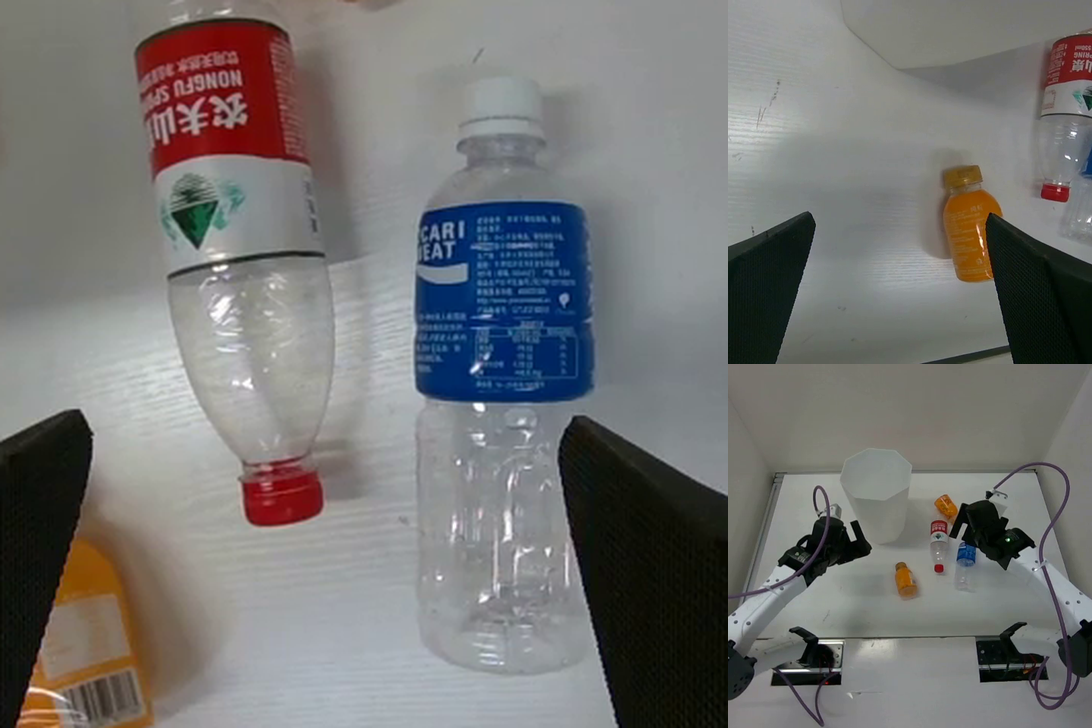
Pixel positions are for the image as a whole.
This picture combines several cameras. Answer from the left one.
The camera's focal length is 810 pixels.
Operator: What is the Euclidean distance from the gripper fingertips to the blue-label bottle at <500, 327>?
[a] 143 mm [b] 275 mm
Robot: a
